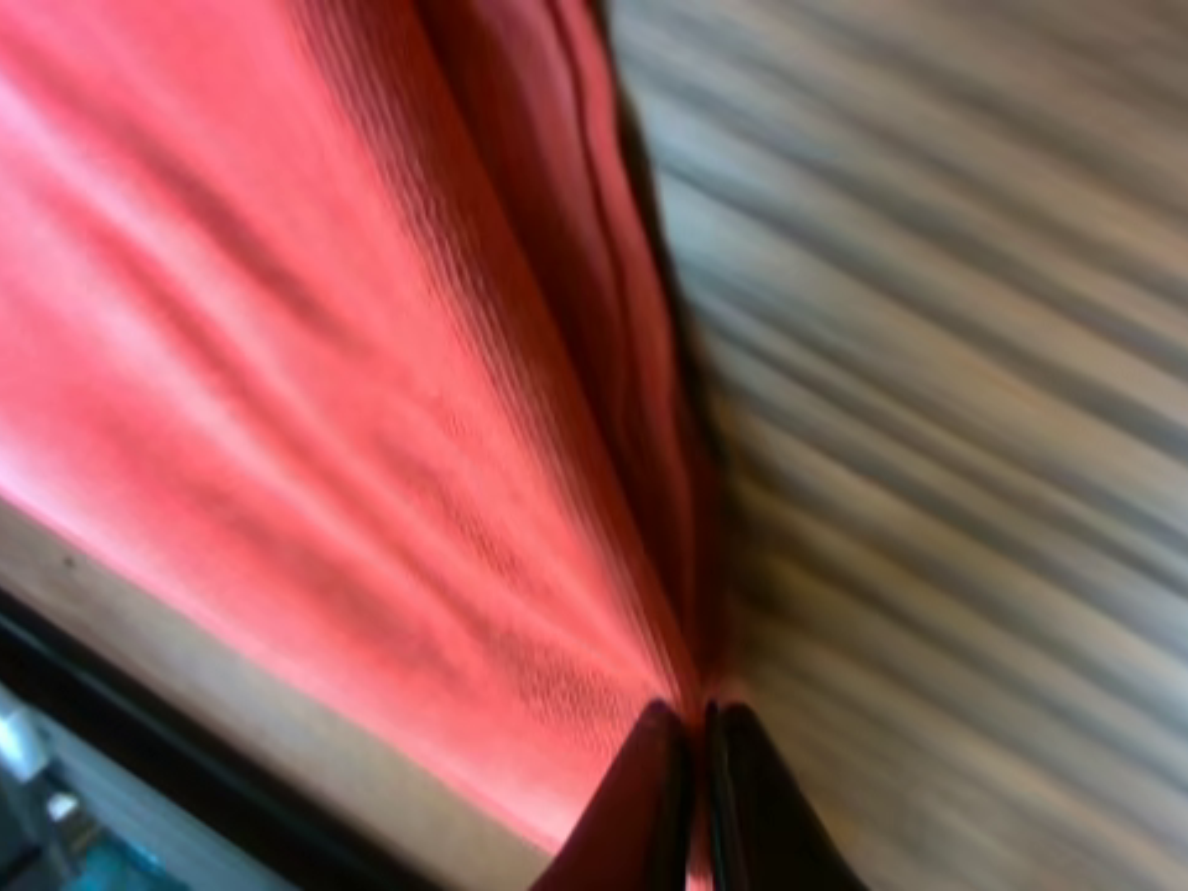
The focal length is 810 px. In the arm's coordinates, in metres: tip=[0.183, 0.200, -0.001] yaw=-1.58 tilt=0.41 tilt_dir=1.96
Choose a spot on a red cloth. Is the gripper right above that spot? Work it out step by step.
Red cloth: at (305, 362)
Going straight down, the gripper lands at: (751, 653)
Gap right in the picture ~ -0.057 m
Gap up in the picture ~ 0.034 m
Picture right, in the arm's axes = (cos(yaw), sin(yaw)) = (cos(-1.58), sin(-1.58)) = (-0.009, -1.000)
Picture up, in the arm's axes = (-sin(yaw), cos(yaw)) = (1.000, -0.009)
Move = gap right * picture right + gap up * picture up = -0.057 * (-0.009, -1.000) + 0.034 * (1.000, -0.009) = (0.035, 0.057) m
Goal = tip + move = (0.183, 0.200) + (0.035, 0.057) = (0.218, 0.257) m
Distance to move = sqrt(0.035**2 + 0.057**2) = 0.067 m
Lined up (within 0.02 m)? 0.067 >= 0.02, so no
